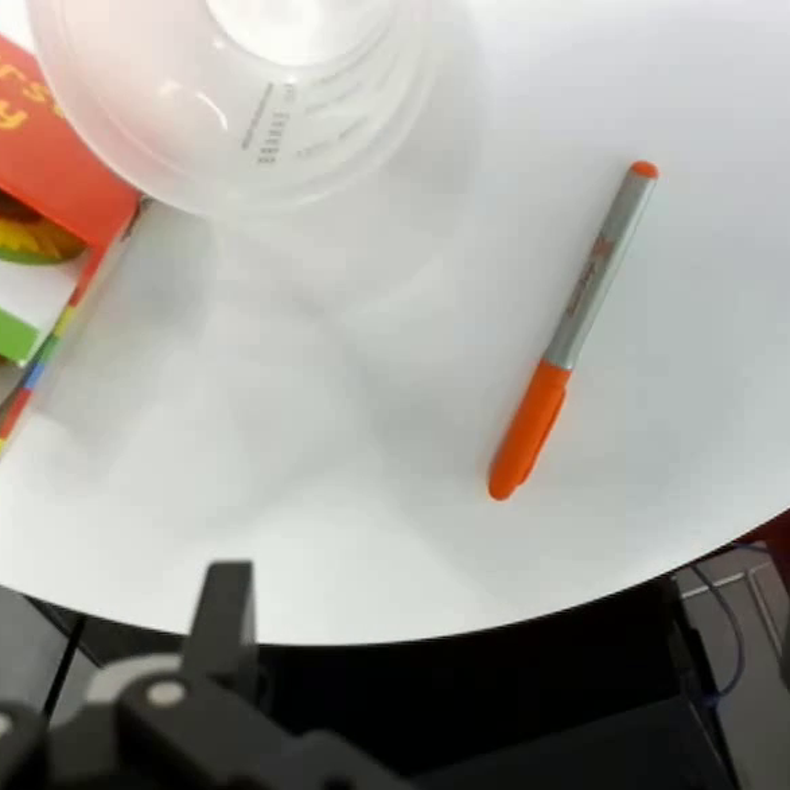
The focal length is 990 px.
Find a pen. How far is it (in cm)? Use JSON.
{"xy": [543, 401], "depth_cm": 37.5}
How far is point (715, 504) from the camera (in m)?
0.403
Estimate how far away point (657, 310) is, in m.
0.360
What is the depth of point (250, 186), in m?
0.235
